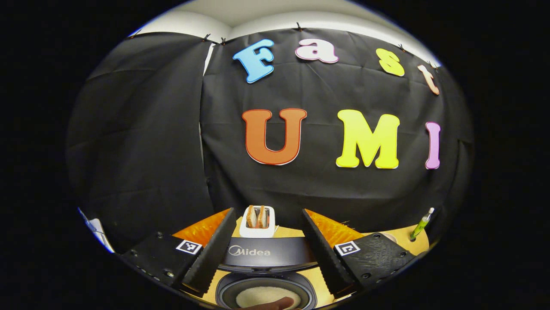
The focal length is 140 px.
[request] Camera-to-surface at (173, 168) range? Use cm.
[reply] 56.2
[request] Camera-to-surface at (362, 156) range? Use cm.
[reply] 54.1
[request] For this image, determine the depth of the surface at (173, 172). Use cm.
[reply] 56.5
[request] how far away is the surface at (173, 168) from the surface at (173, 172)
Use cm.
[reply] 2.3
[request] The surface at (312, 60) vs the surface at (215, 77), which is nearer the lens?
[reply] surface at (312, 60)
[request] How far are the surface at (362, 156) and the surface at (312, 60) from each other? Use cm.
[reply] 60.2
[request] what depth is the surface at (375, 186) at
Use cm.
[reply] 52.7
